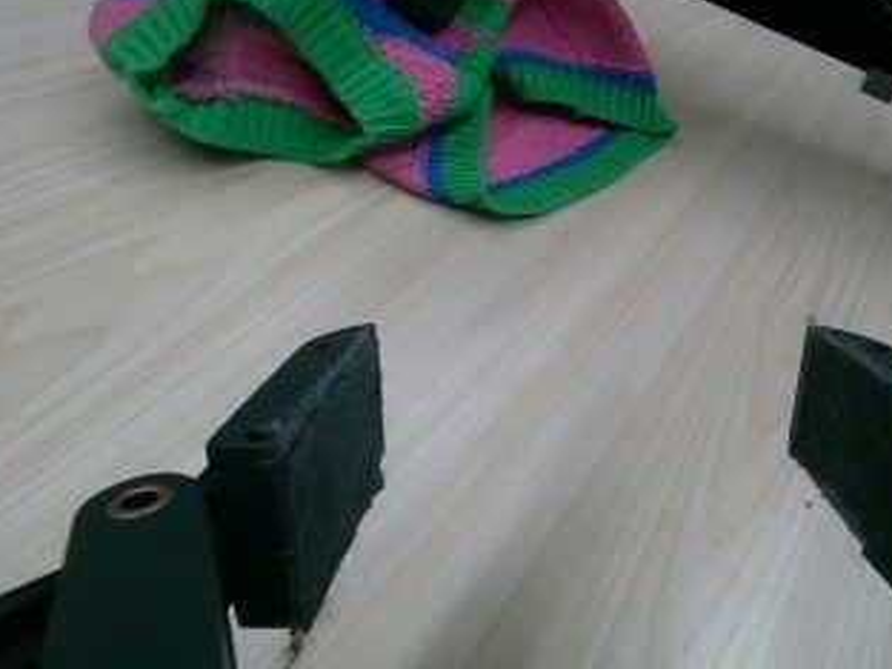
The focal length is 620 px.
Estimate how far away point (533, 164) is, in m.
0.259
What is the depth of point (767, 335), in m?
0.226
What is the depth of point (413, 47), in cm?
23.2
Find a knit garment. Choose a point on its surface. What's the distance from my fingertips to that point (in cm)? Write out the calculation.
Where the fingertips would meet: pixel (587, 367), depth: about 11.4 cm
Knit garment: pixel (498, 112), depth: about 26.9 cm
Forward = object depth - fingertip depth = 26.9 - 11.4 = 15.5 cm
Right of the fingertips: about -2.5 cm
Down from the fingertips: about -10.0 cm
Total distance = sqrt(forward^2 + right^2 + down^2) = sqrt(15.5^2 + (-2.5)^2 + (-10.0)^2) = 18.6 cm
